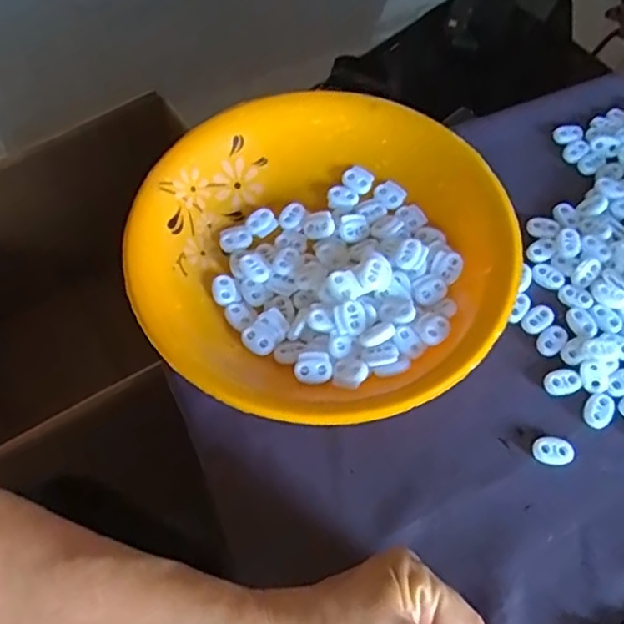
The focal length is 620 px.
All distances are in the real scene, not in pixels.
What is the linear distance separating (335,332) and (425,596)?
0.153 m

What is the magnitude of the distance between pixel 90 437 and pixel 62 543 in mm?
347

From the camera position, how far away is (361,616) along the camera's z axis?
26.1cm

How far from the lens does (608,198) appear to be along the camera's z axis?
17.54 inches

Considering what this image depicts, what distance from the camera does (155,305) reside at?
0.376m

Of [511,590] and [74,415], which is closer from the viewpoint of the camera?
[511,590]

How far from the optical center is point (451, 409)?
0.375 meters

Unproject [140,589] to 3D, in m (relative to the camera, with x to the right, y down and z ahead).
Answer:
(-0.073, 0.118, 0.265)

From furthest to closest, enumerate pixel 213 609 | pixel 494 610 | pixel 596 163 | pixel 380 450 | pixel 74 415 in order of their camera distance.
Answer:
1. pixel 74 415
2. pixel 596 163
3. pixel 380 450
4. pixel 494 610
5. pixel 213 609

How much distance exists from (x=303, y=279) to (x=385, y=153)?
0.122m

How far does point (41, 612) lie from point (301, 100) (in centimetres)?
35.5

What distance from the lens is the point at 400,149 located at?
449 mm

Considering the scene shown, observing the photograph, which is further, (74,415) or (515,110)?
(74,415)

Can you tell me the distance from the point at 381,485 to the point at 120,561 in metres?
0.150

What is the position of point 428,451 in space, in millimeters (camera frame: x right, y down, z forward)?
(68, 81, 363)

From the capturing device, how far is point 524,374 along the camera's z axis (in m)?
0.389

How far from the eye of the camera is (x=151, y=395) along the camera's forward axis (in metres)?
0.617

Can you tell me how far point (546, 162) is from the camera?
476 millimetres

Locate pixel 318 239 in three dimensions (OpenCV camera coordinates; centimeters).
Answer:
(0.4, -5.0, 42.7)

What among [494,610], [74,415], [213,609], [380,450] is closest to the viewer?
[213,609]

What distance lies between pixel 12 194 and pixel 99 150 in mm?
129

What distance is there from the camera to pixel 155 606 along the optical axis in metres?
0.263
